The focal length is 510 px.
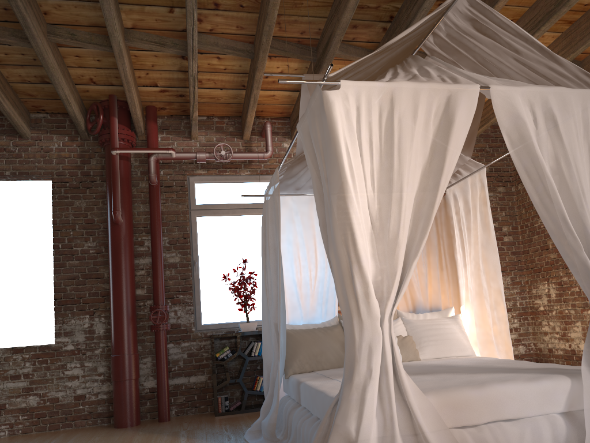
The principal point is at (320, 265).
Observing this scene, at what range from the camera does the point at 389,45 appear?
271 centimetres

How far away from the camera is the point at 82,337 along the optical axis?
5355mm

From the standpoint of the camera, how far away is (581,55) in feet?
17.5

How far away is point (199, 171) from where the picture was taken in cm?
585

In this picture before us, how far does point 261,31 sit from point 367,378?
3.08 m

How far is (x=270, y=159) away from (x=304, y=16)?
2002 millimetres

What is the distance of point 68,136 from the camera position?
18.2ft

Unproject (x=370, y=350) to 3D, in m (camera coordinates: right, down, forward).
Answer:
(0.24, 0.40, 2.40)

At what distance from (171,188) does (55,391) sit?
2459mm

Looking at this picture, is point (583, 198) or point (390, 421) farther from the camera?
point (583, 198)

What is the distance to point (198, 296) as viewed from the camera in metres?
5.75

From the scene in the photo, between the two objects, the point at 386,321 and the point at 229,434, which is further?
the point at 229,434

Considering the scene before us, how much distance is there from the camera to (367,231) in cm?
255

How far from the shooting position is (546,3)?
14.0 feet

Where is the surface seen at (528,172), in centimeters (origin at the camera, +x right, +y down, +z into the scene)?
(114, -51, 277)

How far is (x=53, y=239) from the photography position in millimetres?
5402

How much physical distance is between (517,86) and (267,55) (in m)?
2.34

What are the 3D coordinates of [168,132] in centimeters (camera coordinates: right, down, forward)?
(-174, -152, 582)

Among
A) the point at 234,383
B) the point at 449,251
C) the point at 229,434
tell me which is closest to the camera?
the point at 229,434

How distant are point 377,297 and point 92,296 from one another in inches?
156

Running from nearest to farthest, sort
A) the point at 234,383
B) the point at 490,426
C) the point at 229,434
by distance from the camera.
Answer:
the point at 490,426 < the point at 229,434 < the point at 234,383

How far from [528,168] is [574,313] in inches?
146

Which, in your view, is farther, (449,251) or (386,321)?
(449,251)
